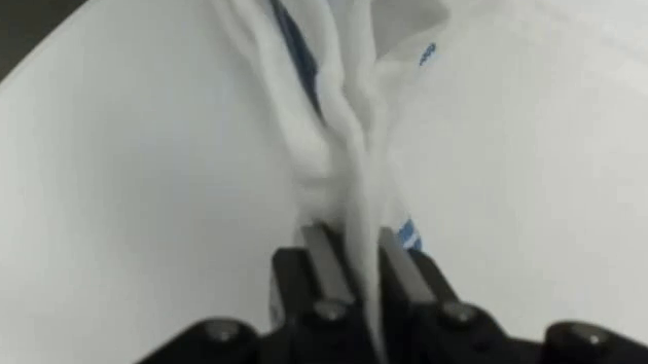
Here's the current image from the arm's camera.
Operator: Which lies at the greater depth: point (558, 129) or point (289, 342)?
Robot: point (558, 129)
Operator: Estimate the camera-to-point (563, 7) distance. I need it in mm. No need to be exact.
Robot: 338 millimeters
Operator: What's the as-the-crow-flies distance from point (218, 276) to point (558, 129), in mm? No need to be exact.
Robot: 162 millimeters
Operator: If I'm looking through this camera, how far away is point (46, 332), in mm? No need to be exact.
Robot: 316 millimeters
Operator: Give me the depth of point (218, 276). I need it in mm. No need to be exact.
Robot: 329 millimeters
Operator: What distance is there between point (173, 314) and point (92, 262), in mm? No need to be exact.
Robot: 43 millimeters
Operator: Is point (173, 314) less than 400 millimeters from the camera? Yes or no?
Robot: yes
